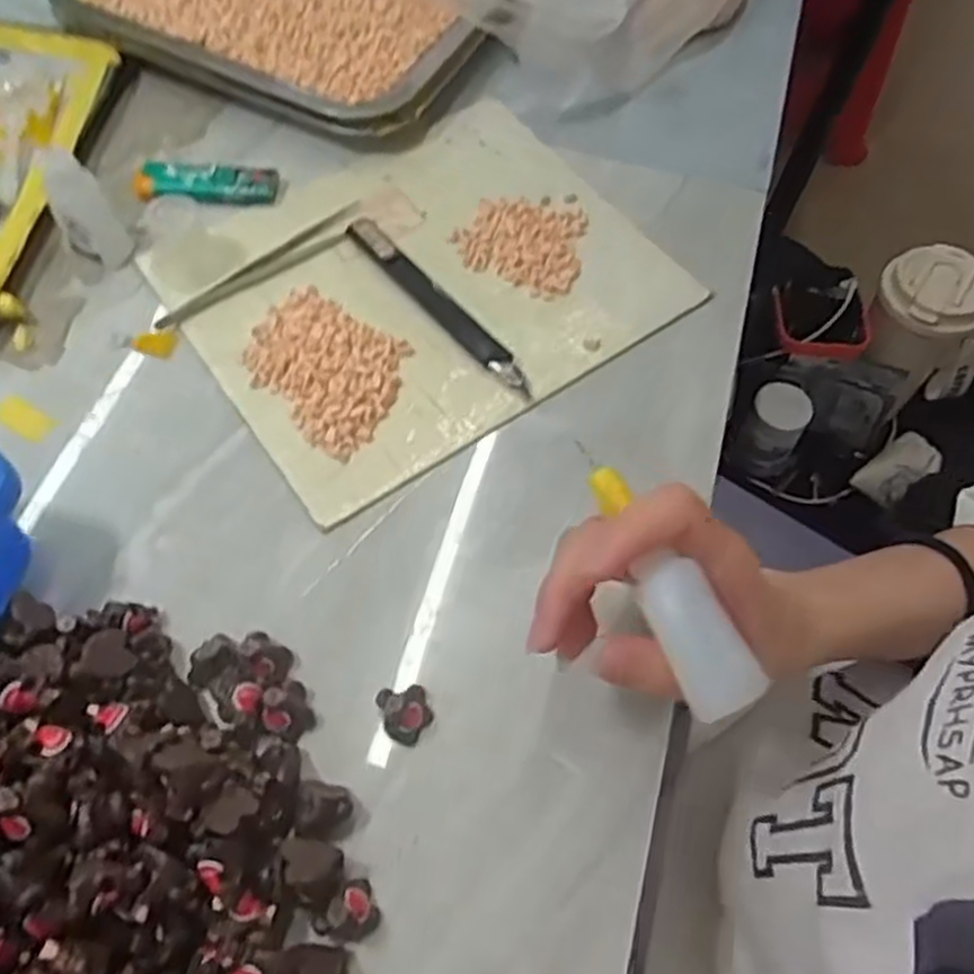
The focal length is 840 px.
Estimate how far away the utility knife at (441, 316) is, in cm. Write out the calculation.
Edges: (349, 223), (532, 396)
True size across the line of sight ≈ 13.2 cm
Size in pixels = √((532 − 349)² + (396 − 223)²) = 252 px
Depth = focal length × true size ÷ size in pixels = 840 × 13.2 ÷ 252 = 44.0 cm
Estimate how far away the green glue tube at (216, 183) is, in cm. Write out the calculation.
Edges: (133, 178), (280, 189)
True size across the line of sight ≈ 8.4 cm
Size in pixels = √((280 − 133)² + (189 − 178)²) = 147 px
Depth = focal length × true size ÷ size in pixels = 840 × 8.4 ÷ 147 = 48.0 cm
